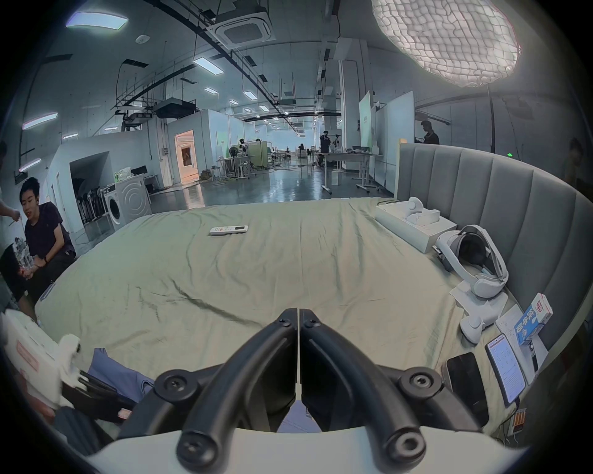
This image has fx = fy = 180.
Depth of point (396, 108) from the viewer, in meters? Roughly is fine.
2.20 meters
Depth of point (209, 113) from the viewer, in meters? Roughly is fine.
5.30 meters
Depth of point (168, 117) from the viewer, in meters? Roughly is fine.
4.69 meters
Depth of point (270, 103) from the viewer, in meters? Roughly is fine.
5.81 meters
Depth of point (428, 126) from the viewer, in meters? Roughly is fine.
2.75 meters
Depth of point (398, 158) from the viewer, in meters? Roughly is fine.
0.88 meters
